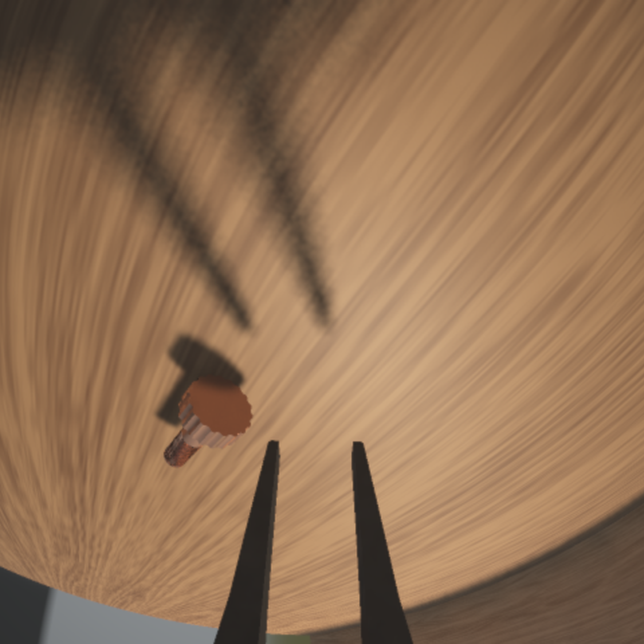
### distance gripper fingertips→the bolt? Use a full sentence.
The bolt sits 4.2 centimeters from the gripper's fingertips.

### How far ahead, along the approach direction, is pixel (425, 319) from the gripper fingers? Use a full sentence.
The remaining forward travel before the fingers are even with pixel (425, 319) is 3.4 centimeters.

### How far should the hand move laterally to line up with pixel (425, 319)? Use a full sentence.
Compared with the fingertips, pixel (425, 319) sits off to the side by 4.2 centimeters to the right.

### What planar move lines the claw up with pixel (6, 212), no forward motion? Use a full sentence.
Lining up the fingers on pixel (6, 212) means moving them 11.2 centimeters to the left and 8.6 centimeters up.

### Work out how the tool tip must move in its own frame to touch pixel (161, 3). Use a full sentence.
My fingers reach pixel (161, 3) once I move 4.0 centimeters to the left, 14.1 centimeters up and 1.7 centimeters forward.

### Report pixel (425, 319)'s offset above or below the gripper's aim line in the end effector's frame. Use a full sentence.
On the wrist cam picture, pixel (425, 319) is away from where the fingers aim, vertically, by 3.3 centimeters up.

